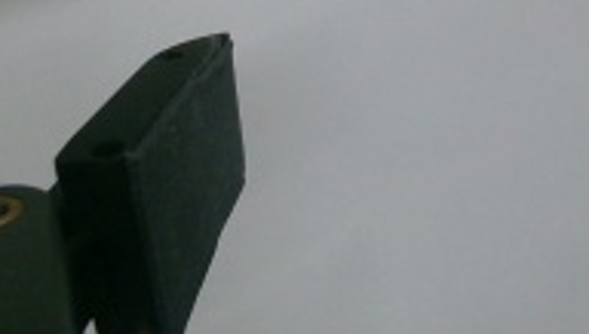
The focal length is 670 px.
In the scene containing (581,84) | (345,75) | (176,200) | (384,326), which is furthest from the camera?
(581,84)

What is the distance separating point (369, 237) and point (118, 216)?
0.146 metres

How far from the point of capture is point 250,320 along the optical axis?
0.641 feet

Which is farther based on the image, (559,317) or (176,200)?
(559,317)

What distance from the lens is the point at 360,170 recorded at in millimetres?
225

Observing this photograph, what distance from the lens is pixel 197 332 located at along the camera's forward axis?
190mm

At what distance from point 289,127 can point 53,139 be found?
0.231 feet

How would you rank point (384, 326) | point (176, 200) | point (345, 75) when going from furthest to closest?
point (345, 75), point (384, 326), point (176, 200)

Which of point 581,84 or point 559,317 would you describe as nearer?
point 559,317

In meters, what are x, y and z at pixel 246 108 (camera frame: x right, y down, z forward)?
(-0.015, -0.019, 0.222)

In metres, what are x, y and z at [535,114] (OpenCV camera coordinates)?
(0.098, -0.021, 0.261)

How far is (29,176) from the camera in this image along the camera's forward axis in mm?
193

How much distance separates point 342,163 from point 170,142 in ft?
0.470

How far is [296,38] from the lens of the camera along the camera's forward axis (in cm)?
23.9

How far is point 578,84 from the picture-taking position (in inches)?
10.85

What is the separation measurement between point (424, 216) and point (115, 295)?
157 mm

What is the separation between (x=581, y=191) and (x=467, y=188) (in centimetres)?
5.3

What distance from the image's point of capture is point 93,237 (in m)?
0.080

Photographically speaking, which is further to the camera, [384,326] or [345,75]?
[345,75]

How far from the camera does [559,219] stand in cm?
24.3

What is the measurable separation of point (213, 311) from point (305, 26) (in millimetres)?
106

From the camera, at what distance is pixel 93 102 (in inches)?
8.15

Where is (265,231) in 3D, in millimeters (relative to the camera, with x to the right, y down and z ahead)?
(-8, 19, 207)
